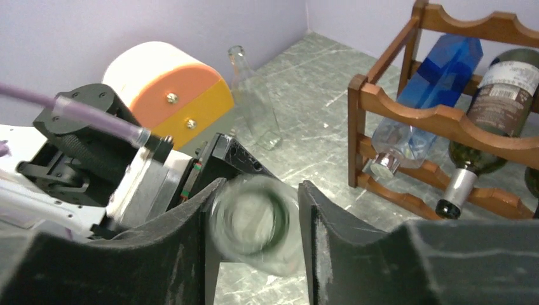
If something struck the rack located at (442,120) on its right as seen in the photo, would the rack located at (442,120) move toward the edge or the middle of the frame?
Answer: the middle
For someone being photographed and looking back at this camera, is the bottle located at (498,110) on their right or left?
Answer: left
